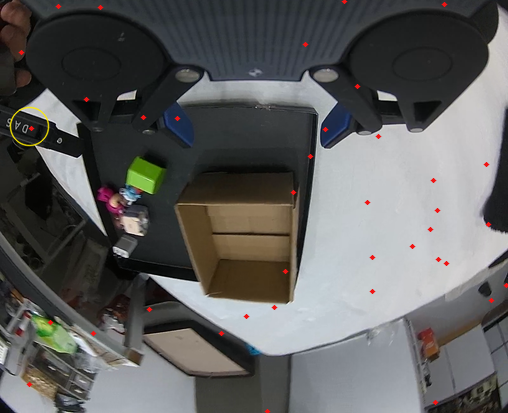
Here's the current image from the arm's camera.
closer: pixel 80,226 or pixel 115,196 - Pixel 115,196
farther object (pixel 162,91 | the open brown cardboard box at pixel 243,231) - The open brown cardboard box at pixel 243,231
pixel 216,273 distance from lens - 423 mm
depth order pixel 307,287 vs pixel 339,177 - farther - Pixel 307,287
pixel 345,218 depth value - 391 mm
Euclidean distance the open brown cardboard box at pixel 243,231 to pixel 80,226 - 700 mm
